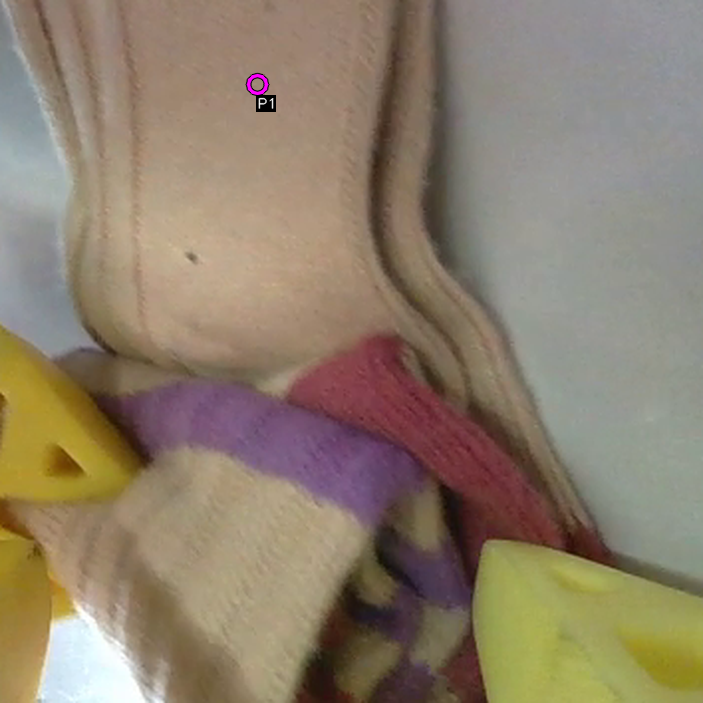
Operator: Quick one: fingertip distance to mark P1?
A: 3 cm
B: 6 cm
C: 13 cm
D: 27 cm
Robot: B
